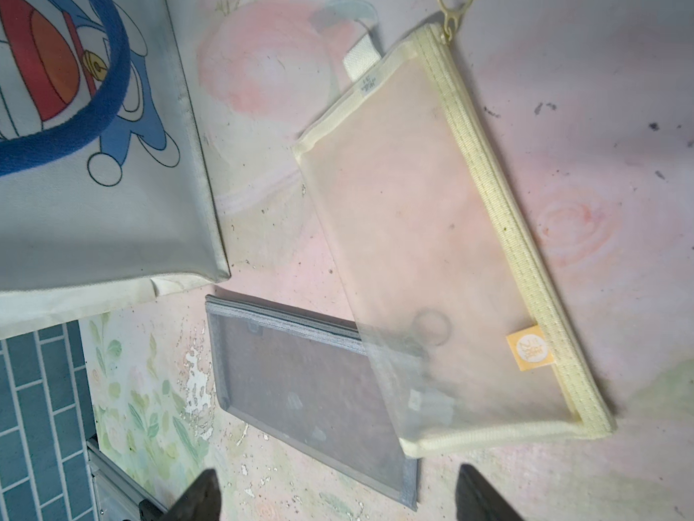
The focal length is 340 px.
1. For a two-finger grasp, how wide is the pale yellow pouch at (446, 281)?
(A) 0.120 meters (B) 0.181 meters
(A) 0.120 meters
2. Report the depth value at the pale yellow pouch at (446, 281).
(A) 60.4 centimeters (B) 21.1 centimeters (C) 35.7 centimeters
(B) 21.1 centimeters
